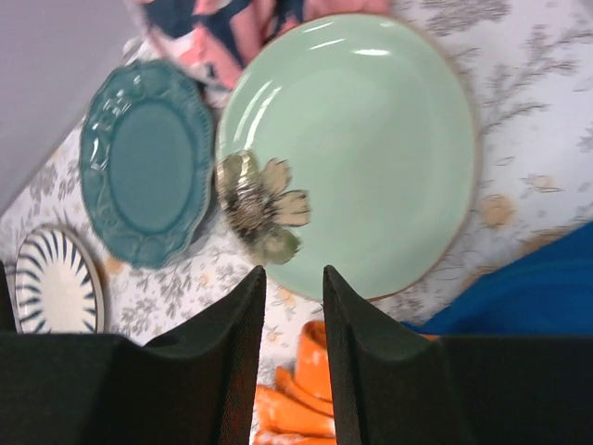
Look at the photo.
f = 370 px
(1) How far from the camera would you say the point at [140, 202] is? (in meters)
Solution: 0.382
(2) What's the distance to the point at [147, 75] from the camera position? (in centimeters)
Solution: 34.6
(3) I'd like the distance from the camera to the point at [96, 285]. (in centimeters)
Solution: 42.1
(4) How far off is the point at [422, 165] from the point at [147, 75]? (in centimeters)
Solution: 27.0
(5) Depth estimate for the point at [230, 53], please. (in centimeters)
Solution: 28.0
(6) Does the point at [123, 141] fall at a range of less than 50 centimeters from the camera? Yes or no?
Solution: yes
